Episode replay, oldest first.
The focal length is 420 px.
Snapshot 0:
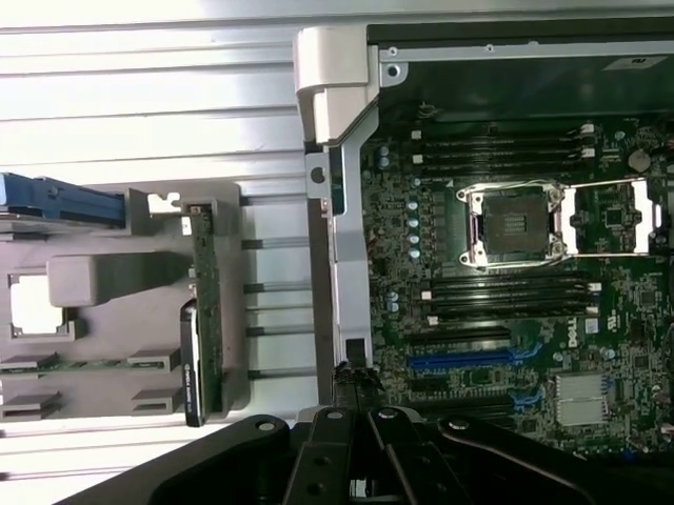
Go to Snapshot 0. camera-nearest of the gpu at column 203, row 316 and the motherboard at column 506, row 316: the gpu
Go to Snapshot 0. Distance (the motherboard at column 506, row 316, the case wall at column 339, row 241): 21.4 cm
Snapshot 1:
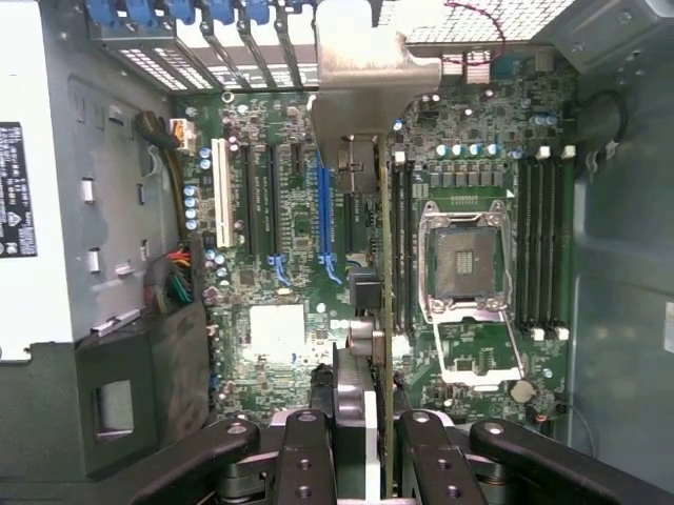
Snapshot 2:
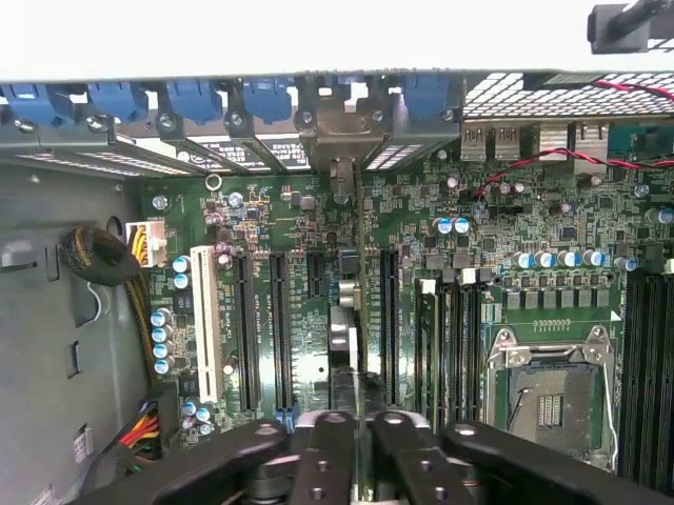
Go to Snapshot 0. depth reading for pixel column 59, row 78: 36.8 cm
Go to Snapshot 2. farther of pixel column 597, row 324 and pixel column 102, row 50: pixel column 597, row 324
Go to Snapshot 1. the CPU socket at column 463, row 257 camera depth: 34.5 cm
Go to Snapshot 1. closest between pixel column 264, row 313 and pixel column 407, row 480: pixel column 407, row 480
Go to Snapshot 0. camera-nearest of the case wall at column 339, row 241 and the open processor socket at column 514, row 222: the case wall
